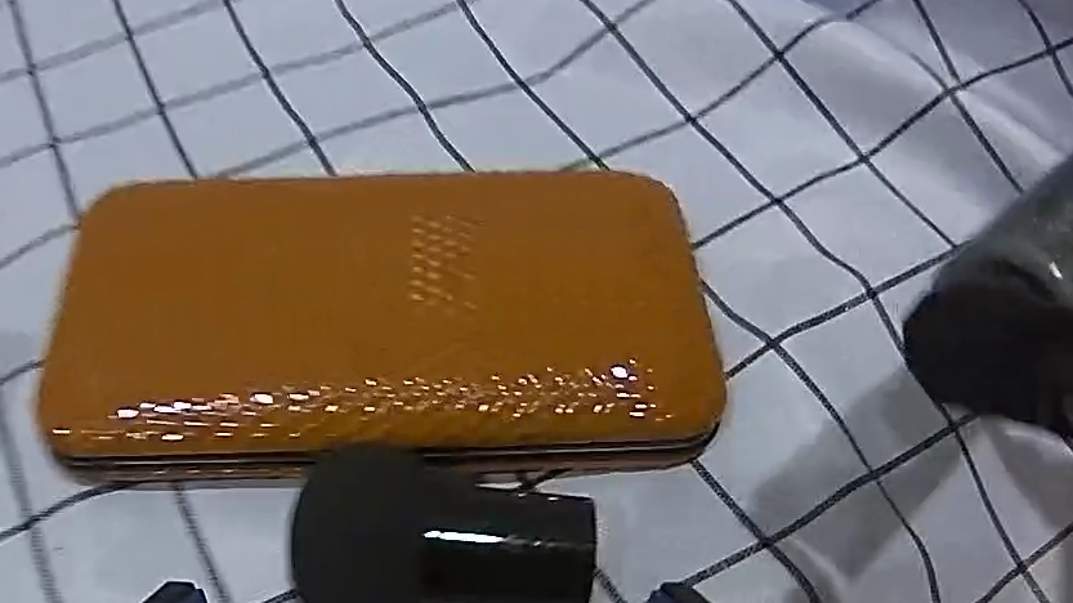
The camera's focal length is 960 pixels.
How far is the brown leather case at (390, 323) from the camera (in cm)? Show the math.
Real size: about 14.5 cm
Edge pixels: (53, 331), (706, 316)
Size in pixels = sqrt((706 - 53)^2 + (331 - 316)^2) = 653 px
Distance from the camera = focal length * real size / size in pixels = 960 * 14.5 / 653 = 21.3 cm
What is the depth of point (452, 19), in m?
0.298
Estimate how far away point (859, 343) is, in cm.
21.9
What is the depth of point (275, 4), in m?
0.302
